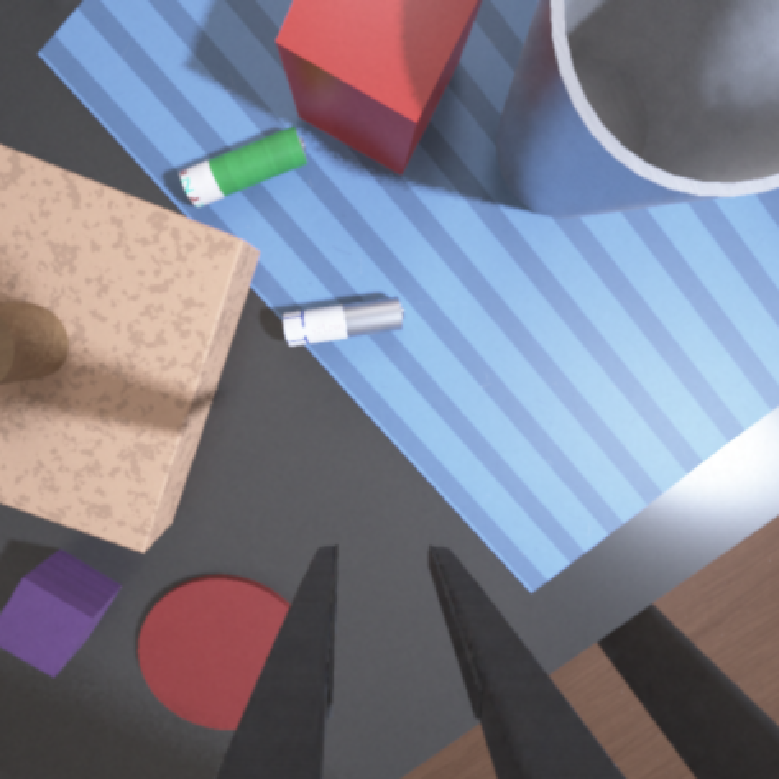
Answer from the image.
Camera-to-box @ (x=46, y=250) range?
=> That's 16.0 centimeters.
Tell the distance of the fingers tips to the coaster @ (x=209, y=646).
=> Something like 16.0 centimeters.
How should I move — left/right, up/down — so the gripper aims at the box @ (x=46, y=250)?
=> 12.2 centimeters left and 8.4 centimeters up.
How far apart sideways are the gripper tips and the battery @ (x=344, y=321), and in what direction?
=> Estimate: 1.1 centimeters left.
What direction, left or right, puts the gripper in line with the cup?
=> Right for the cup.
